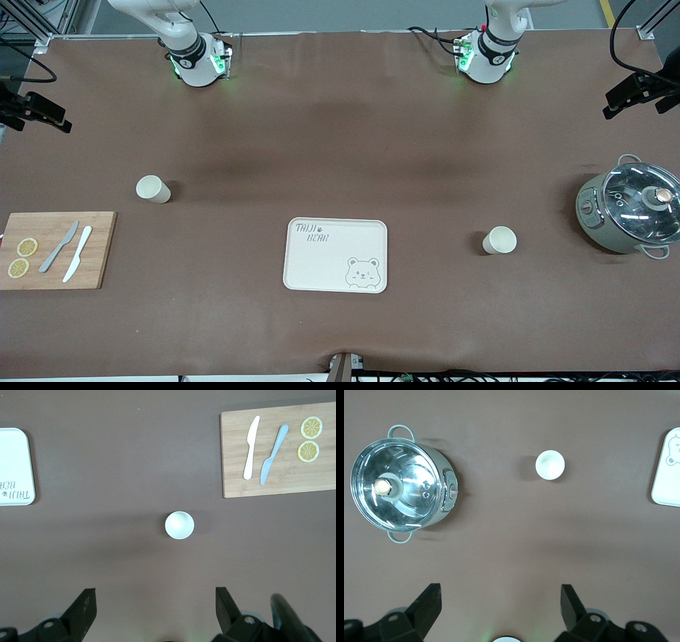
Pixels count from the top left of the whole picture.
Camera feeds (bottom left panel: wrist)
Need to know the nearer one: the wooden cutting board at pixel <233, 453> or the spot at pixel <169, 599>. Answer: wooden cutting board at pixel <233, 453>
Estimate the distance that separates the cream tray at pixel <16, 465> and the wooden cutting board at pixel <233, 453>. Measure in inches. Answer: 24.9
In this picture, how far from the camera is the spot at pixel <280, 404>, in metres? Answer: 0.564
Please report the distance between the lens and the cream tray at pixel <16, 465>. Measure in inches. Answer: 23.3
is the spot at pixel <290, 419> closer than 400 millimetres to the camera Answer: No
